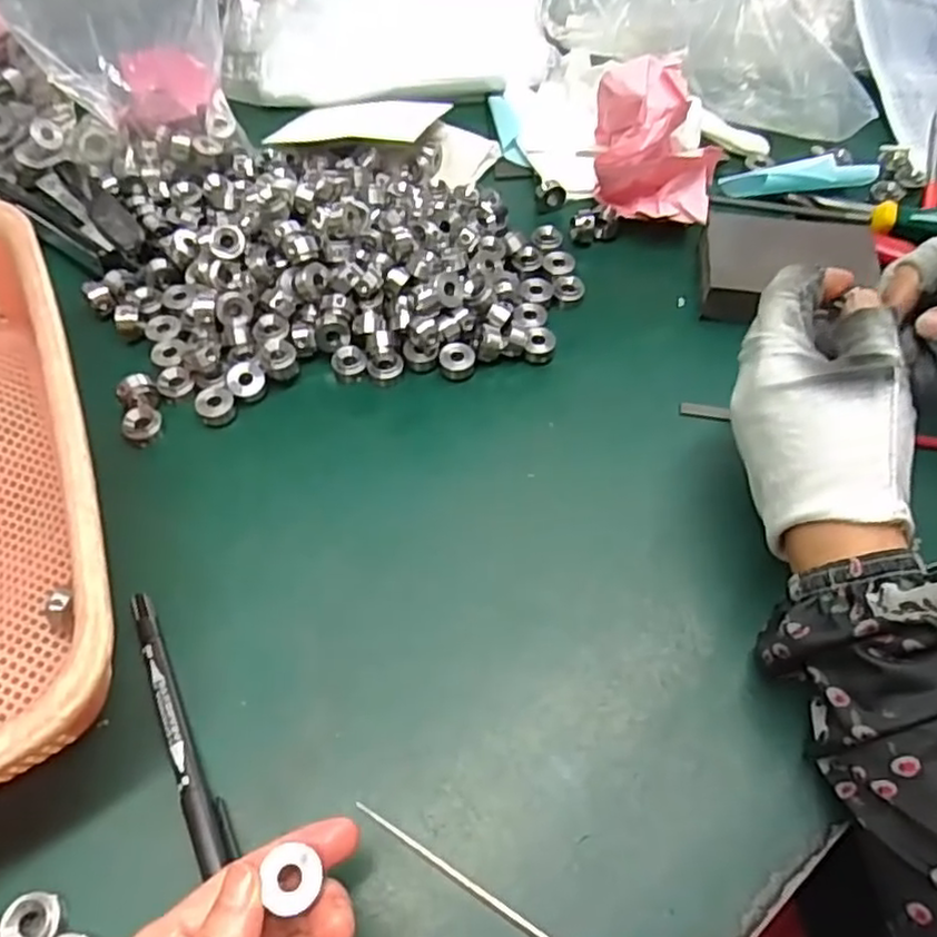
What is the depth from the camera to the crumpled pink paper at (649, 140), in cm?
47.3
